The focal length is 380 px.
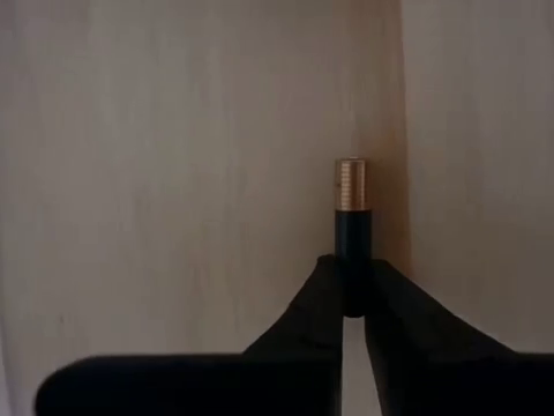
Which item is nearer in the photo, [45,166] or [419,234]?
[419,234]

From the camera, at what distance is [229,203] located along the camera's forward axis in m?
0.101

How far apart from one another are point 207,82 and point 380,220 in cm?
5.6

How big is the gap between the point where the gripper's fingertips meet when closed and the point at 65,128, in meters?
0.091

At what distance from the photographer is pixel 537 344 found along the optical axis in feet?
0.280

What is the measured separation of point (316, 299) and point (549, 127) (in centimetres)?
6.6

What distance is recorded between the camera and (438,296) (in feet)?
0.295

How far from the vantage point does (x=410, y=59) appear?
0.282 ft

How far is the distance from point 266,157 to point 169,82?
0.032 meters

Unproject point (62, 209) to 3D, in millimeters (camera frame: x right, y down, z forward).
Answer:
(-61, 1, 113)

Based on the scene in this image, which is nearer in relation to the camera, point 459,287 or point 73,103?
point 459,287

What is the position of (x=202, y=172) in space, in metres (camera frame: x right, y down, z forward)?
(-0.019, -0.009, 0.102)

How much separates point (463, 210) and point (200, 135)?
2.73 inches

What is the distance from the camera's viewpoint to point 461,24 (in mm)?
82

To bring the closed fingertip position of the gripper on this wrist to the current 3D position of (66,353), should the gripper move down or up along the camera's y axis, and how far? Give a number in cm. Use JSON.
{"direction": "down", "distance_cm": 2.3}

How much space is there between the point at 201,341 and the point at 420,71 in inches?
3.60

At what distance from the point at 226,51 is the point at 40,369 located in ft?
0.359

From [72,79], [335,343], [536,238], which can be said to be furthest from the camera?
[72,79]

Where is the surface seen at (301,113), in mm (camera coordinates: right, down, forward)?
(6, -23, 94)

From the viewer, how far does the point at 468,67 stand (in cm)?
8.3

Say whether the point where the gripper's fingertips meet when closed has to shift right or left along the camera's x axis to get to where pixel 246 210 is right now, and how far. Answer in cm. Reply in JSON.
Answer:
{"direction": "left", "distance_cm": 3.0}

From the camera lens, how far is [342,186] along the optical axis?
9.0cm

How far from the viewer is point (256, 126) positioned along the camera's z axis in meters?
0.097

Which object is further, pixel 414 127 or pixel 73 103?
pixel 73 103

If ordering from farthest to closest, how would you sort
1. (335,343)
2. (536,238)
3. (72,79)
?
(72,79) > (536,238) > (335,343)

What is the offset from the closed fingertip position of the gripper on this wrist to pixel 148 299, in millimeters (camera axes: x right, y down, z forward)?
(-58, 6, 2)

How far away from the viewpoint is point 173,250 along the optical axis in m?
0.106
